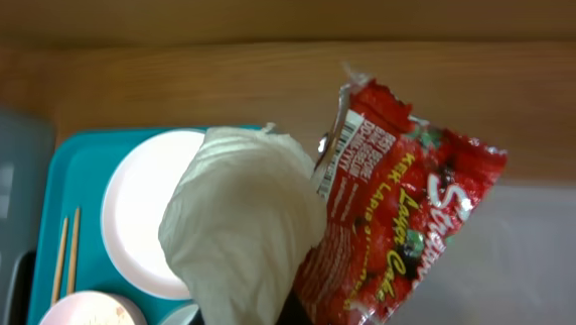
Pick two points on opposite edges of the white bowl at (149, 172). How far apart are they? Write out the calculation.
True size ≈ 17.7 cm
Edges: (142, 289), (156, 135)
Size in pixels = sqrt((156 - 142)^2 + (289 - 135)^2) = 155 px
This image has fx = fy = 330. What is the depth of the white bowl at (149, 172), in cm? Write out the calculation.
Distance = focal length * true size / size in pixels = 330 * 17.7 / 155 = 37.7 cm
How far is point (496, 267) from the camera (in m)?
0.324
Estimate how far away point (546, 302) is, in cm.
31.2
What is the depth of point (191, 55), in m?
0.439
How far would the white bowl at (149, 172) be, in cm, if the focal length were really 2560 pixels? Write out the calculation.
Distance = focal length * true size / size in pixels = 2560 * 17.7 / 155 = 292.3 cm
